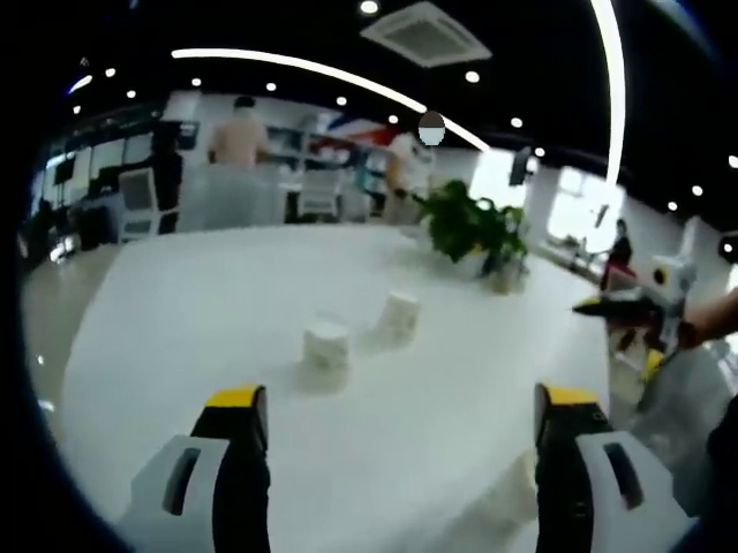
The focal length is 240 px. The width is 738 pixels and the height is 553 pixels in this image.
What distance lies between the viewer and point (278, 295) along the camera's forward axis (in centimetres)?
45.8

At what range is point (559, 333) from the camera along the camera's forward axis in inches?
22.41

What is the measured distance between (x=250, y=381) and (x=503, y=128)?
5681 mm

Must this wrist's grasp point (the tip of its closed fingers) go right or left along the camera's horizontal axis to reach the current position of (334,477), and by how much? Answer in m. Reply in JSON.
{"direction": "left", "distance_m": 0.055}

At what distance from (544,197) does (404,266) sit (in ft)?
16.22

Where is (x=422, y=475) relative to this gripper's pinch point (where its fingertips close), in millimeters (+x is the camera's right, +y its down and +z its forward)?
(32, 151, 74)

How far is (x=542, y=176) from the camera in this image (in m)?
4.16

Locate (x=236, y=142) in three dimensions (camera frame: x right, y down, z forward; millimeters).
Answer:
(-1397, -1253, 1580)

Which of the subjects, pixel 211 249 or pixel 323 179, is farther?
pixel 323 179

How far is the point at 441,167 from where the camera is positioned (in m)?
5.58

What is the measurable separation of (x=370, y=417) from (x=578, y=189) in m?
5.46

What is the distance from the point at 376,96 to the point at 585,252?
524.2 centimetres

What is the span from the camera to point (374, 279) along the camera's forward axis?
0.63 m

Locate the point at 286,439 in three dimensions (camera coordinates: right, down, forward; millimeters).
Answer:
(-113, 165, 202)

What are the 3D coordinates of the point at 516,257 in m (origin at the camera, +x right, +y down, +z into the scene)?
(0.392, -0.082, 0.718)

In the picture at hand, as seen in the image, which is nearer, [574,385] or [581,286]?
[574,385]

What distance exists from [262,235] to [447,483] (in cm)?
87.6

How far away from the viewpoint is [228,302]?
0.39 m

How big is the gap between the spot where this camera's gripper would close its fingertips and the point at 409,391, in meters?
0.21

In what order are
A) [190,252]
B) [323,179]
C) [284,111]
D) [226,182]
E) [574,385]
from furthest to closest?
[284,111], [323,179], [226,182], [190,252], [574,385]

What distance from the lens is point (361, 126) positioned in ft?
15.55

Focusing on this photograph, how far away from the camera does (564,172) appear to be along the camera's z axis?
379.7cm

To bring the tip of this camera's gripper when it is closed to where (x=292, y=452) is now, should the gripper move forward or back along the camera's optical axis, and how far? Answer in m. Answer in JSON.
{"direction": "forward", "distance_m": 0.066}

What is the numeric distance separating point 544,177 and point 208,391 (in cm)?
569.7

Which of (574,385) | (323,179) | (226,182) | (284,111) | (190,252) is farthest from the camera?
(284,111)

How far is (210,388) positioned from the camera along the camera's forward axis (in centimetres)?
21.8

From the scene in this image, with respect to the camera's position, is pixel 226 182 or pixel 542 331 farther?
pixel 226 182
